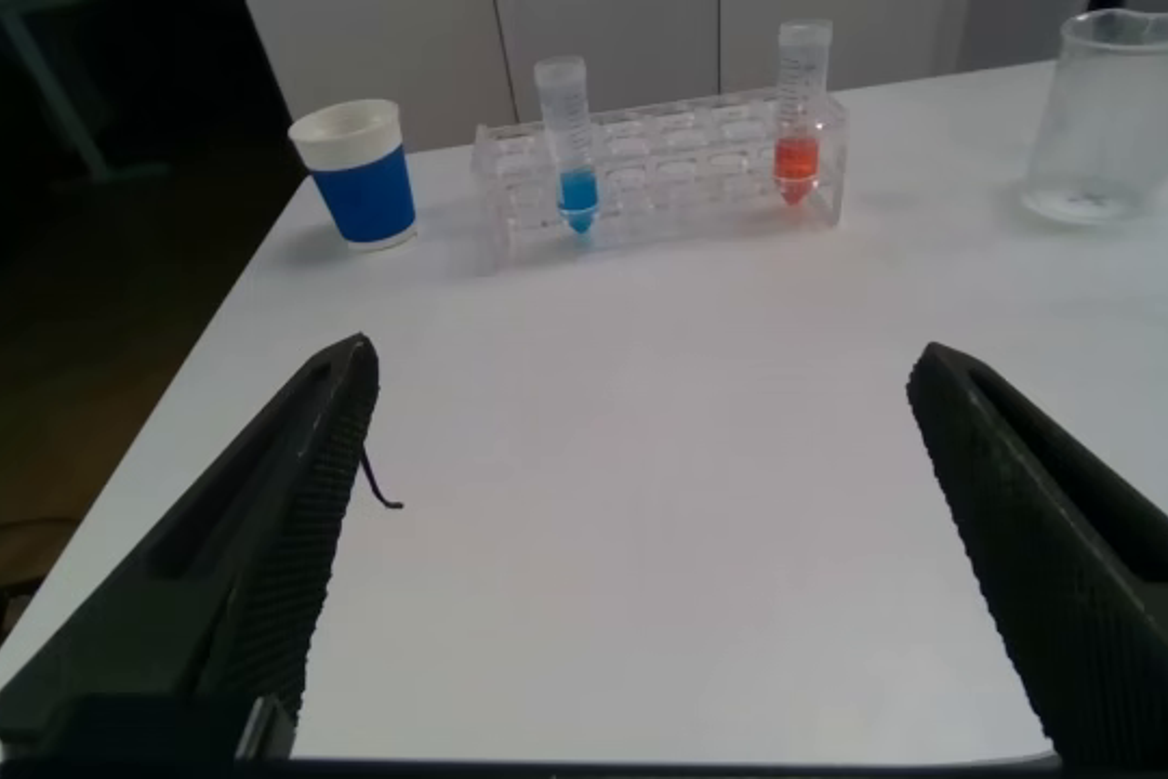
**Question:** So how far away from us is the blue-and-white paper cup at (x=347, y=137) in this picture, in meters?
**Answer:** I'd say 0.464 meters.

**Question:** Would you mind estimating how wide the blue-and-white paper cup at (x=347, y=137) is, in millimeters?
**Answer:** 63 millimeters, roughly.

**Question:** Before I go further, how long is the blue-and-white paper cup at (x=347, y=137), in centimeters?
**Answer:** That's around 10.6 centimeters.

